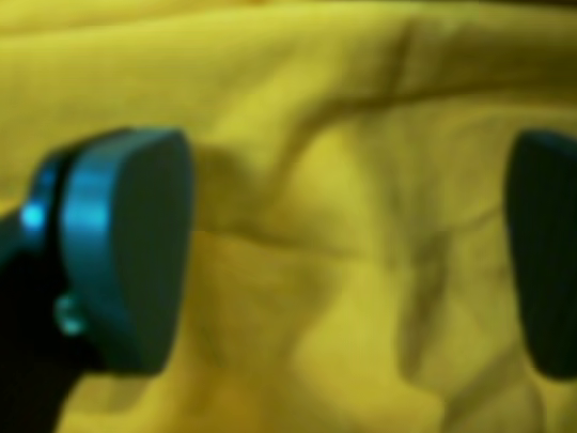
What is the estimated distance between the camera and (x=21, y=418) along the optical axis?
76 millimetres

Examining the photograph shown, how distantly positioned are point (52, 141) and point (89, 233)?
0.167ft

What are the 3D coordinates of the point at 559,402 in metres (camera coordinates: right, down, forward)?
(0.062, 0.043, 0.129)

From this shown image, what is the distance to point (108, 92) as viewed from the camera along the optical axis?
11.6 centimetres

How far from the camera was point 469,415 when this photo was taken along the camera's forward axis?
0.125 meters

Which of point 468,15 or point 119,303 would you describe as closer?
point 119,303

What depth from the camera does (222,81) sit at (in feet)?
0.382

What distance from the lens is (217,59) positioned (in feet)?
0.377

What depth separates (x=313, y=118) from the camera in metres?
0.118

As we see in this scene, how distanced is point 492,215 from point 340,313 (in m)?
0.040

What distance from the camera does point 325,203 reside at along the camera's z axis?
0.396 ft

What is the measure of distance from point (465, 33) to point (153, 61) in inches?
2.41

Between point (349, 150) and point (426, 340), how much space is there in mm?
44

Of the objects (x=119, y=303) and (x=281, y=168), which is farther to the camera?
(x=281, y=168)

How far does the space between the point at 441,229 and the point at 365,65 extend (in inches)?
1.53

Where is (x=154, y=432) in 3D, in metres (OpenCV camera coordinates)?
(-0.027, 0.045, 0.125)

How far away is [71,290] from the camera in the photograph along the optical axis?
0.261ft

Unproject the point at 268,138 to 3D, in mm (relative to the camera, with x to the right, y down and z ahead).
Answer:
(-4, -16, 119)

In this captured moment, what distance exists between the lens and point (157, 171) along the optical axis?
87 mm
